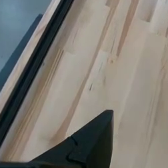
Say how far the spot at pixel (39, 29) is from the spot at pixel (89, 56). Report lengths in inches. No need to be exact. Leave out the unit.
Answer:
5
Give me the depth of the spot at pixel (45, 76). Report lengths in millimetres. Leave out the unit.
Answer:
452
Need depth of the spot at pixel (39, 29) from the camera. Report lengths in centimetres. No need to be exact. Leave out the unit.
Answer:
48
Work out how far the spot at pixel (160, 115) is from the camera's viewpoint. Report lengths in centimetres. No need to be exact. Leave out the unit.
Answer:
42
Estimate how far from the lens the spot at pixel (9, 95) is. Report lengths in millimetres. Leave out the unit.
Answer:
423
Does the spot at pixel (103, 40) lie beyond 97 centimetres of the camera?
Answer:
No
